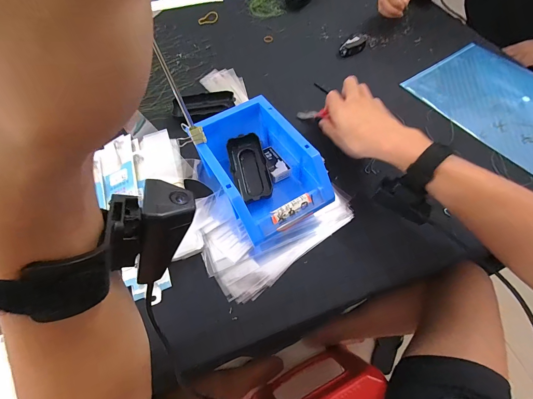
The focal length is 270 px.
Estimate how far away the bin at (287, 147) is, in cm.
38.3
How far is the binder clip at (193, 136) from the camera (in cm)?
34.1
